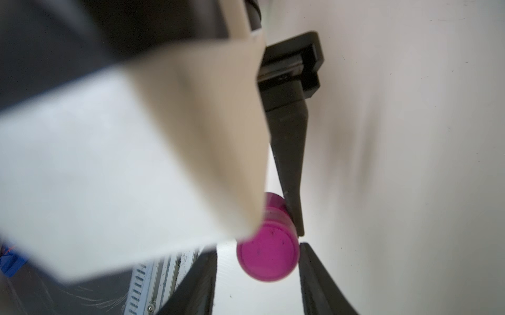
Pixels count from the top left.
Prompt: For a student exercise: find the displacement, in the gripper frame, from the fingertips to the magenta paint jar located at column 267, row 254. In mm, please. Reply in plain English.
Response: The hand-frame displacement from the fingertips to the magenta paint jar located at column 267, row 254 is 7mm to the right, 2mm up and 0mm forward.

